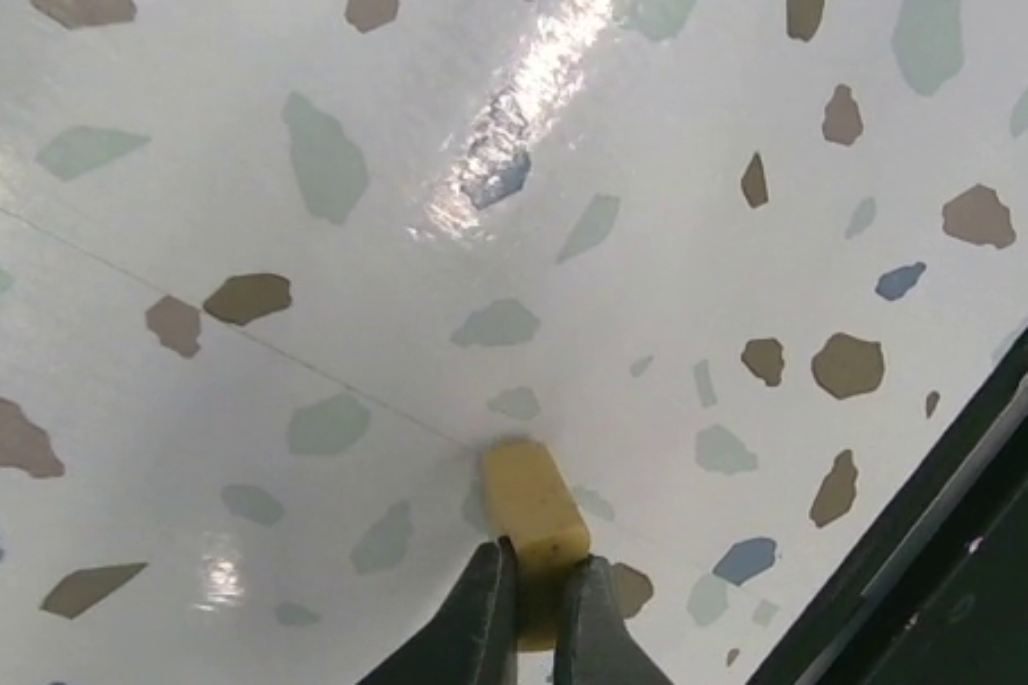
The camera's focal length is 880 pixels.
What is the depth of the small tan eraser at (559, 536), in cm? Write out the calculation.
True span ≈ 1.2 cm
Endpoints: (512, 548), (585, 530)
Span in the image = sqrt((585 - 512)^2 + (548 - 530)^2) = 75 px
Depth = focal length * true span / span in the image = 880 * 1.2 / 75 = 14.1 cm
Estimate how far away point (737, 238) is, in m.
0.169
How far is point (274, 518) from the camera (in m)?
0.163
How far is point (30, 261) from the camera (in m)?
0.133
